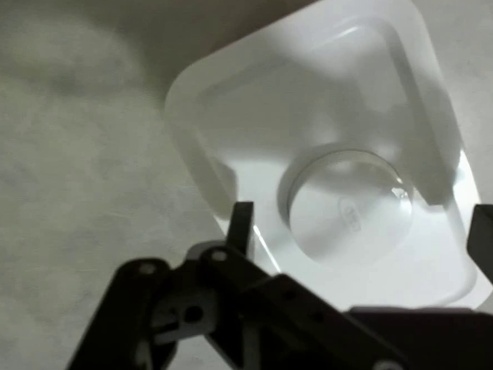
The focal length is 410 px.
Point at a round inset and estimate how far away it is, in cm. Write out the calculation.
Position in the image: (352, 195)
Opposite edges: (289, 208), (411, 208)
Apparent size = 411 - 289 = 122 px
Real size ≈ 5.3 cm
Depth = focal length × real size / apparent size = 410 × 5.3 / 122 = 17.8 cm
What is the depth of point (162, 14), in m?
0.299
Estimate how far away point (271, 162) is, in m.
0.171
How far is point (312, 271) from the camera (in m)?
0.190
